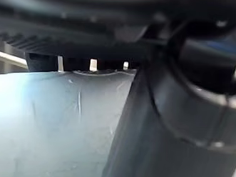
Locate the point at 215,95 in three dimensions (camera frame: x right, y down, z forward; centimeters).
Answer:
(2.3, 0.2, 5.2)

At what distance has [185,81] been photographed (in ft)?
0.172

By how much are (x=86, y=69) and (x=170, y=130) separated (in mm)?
65

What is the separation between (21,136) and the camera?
0.292 ft

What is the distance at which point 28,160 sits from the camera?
87 millimetres

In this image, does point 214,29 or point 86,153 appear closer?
point 214,29

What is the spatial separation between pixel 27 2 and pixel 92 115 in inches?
1.91

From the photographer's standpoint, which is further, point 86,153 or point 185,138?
point 86,153

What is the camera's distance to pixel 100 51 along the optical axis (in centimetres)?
7.0

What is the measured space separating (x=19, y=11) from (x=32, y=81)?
0.158 ft

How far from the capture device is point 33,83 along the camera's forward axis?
0.321 ft

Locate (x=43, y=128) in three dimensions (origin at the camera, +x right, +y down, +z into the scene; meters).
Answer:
(-0.031, 0.017, 0.089)

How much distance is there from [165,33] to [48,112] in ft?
0.194

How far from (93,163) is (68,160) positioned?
0.41 inches

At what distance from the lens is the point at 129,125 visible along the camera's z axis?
0.207ft

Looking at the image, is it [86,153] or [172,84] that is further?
[86,153]

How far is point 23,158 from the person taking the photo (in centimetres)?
8.7

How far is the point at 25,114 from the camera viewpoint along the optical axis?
0.299 ft

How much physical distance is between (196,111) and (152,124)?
1.1cm

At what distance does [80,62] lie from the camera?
0.100 metres

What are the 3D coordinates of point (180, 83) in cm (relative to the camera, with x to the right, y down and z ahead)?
(1.5, -0.1, 5.2)
